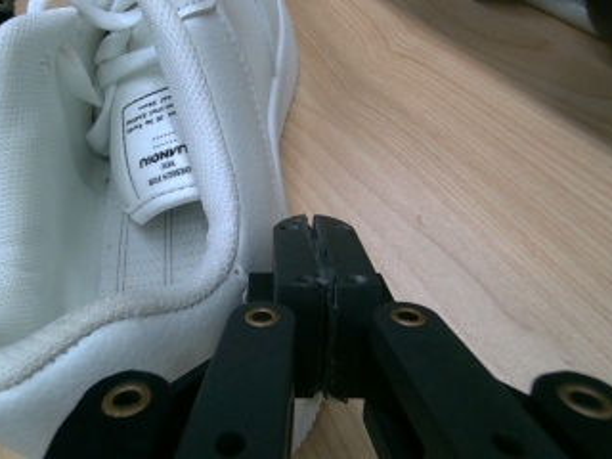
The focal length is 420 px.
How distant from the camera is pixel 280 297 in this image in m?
0.078

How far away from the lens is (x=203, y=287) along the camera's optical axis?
3.48 inches

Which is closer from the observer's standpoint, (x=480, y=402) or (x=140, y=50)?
(x=480, y=402)

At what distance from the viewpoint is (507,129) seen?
17.4 cm

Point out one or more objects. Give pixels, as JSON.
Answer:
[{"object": "sneaker", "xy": [111, 211]}]

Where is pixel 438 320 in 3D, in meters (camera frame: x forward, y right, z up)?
(0.073, 0.023, -0.016)

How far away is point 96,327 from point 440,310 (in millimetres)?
110

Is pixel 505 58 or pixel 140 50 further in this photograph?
pixel 505 58

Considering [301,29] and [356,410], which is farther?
[301,29]

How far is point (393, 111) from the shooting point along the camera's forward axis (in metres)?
0.193

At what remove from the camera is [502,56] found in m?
0.194

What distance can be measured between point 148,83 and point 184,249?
0.067m

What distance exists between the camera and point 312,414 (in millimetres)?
132

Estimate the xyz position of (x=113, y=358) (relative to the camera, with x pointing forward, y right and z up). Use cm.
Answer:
(7.8, -3.8, -2.5)

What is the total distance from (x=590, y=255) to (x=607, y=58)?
9.2 centimetres

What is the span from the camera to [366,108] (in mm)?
198

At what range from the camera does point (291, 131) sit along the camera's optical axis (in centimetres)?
20.3

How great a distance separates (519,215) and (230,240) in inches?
4.44
